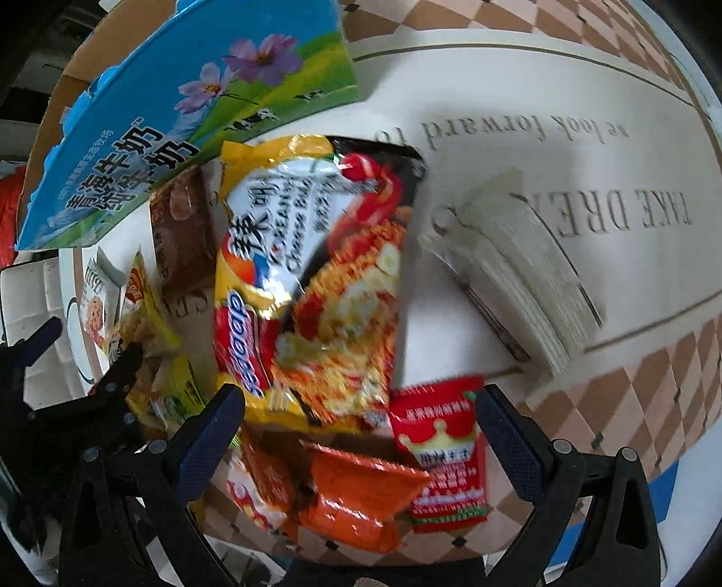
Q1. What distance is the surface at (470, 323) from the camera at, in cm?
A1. Close to 20.3 centimetres.

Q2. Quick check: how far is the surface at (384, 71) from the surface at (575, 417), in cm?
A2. About 36.2 centimetres apart.

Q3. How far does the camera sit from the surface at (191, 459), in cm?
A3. The depth is 6.0 centimetres.

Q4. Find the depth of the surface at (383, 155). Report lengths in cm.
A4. The depth is 16.8 centimetres.

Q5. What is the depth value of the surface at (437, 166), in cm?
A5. The camera is 19.0 centimetres from the surface at (437, 166).

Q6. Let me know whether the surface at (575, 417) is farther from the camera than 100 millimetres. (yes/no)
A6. Yes.

